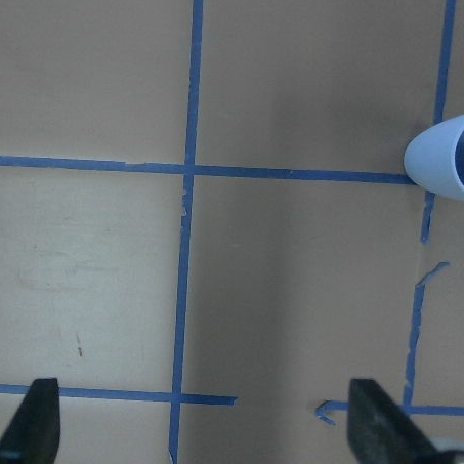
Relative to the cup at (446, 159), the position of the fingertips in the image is lower.
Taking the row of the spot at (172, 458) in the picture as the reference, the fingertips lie above it.
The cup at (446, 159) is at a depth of 0.380 metres.
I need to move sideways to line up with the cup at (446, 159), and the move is 0.212 metres right.
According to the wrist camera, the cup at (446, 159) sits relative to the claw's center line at 0.081 metres up.
